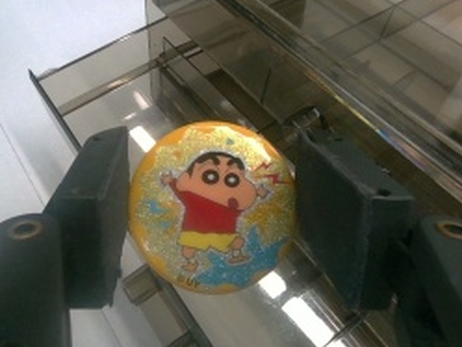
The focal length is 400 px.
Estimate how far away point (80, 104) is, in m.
0.196
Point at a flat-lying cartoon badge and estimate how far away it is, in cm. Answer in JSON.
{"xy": [212, 197], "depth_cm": 8.5}
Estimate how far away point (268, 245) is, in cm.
8.5
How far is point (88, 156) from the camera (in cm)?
8.8
